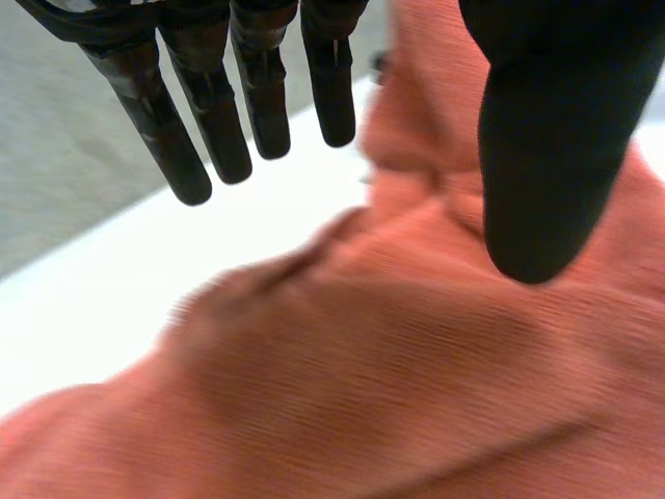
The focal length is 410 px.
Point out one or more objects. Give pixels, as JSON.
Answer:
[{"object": "towel", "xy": [395, 385]}]

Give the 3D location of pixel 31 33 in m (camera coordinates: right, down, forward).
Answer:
(-0.421, -0.306, 0.565)

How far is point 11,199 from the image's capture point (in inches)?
22.97

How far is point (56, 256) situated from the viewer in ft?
1.920

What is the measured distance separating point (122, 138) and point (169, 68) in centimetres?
14.4

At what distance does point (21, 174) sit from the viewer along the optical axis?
1.920 feet

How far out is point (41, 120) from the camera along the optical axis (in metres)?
0.589

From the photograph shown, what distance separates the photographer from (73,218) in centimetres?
63.7

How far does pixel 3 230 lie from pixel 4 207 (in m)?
0.033

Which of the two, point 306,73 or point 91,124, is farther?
point 306,73

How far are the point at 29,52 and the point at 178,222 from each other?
0.341 m

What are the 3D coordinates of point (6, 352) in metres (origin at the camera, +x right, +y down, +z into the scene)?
(-0.307, 0.094, 0.380)

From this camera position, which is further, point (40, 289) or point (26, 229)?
point (26, 229)

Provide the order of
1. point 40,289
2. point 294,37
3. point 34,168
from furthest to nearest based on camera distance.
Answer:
1. point 294,37
2. point 34,168
3. point 40,289

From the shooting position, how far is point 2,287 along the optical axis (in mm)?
547

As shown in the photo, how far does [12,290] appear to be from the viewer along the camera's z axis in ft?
1.701

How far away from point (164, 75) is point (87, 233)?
0.289m

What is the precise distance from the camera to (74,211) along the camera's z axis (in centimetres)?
63.6
